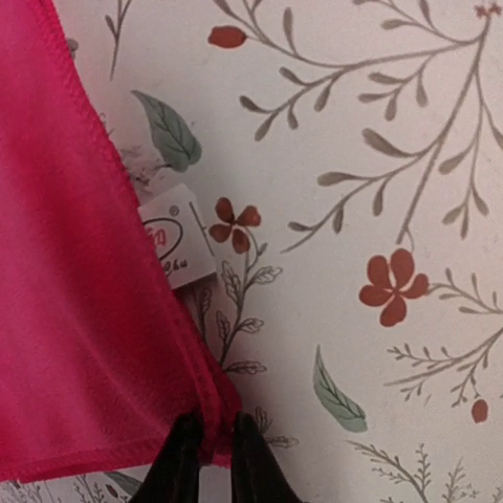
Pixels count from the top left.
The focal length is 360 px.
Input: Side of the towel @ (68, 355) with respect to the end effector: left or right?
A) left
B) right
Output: A)
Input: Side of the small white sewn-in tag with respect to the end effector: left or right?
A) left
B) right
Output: A)
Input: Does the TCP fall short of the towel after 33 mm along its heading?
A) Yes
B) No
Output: B)
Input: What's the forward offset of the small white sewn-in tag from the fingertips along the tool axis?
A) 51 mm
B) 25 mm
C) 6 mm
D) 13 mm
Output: B)
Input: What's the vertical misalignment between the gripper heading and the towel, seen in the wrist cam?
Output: up 6 mm
